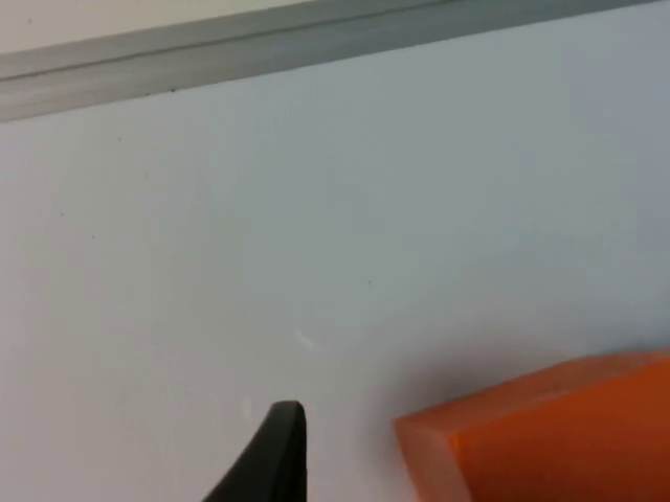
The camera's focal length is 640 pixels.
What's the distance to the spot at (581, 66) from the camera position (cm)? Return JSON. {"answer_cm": 19.2}
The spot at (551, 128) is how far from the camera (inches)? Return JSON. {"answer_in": 7.3}
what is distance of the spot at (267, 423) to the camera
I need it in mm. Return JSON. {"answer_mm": 105}
